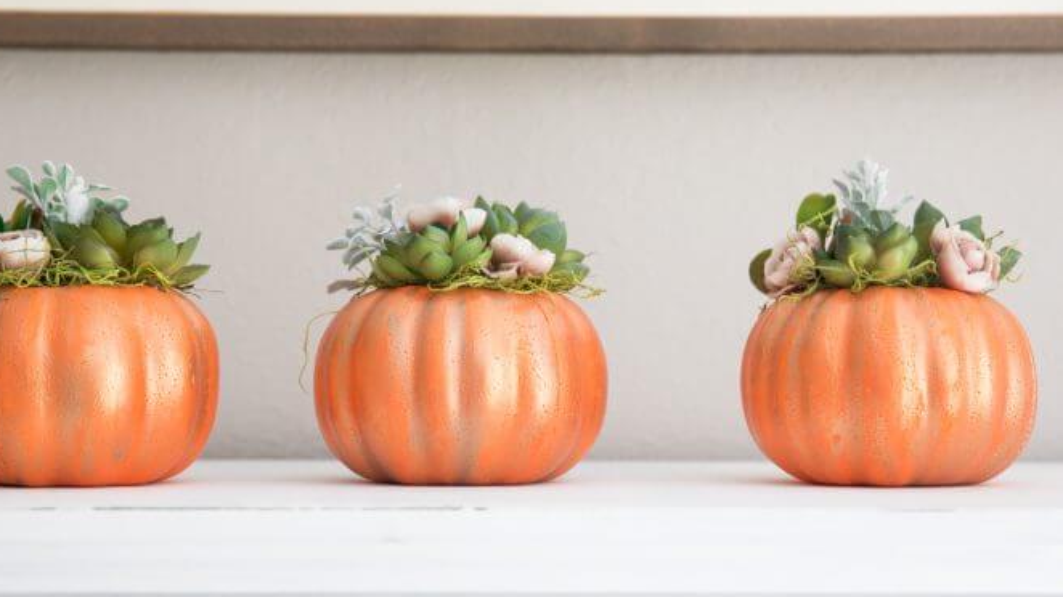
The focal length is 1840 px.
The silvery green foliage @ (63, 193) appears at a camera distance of 30in.
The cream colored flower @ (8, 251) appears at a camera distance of 30in.
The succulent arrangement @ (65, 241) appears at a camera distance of 30in.
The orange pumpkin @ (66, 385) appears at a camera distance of 29in.
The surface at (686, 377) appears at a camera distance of 39in.
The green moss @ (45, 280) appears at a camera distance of 30in.
